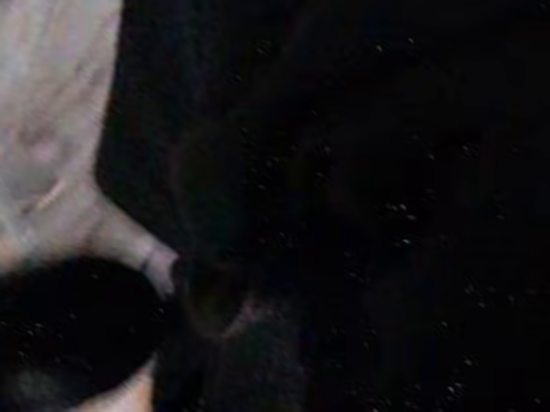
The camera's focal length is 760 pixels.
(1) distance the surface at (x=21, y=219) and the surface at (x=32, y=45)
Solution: about 24.0 cm
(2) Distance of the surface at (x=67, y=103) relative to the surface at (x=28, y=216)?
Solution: about 14.9 cm
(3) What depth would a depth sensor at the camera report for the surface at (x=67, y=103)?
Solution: about 90.3 cm
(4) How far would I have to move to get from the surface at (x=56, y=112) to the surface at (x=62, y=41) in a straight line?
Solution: about 10.7 cm
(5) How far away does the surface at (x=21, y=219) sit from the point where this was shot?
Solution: about 83.3 cm
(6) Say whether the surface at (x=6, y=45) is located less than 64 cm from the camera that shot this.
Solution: no
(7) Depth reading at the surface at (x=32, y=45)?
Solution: about 94.7 cm
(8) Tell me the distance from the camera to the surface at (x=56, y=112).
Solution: about 89.7 cm
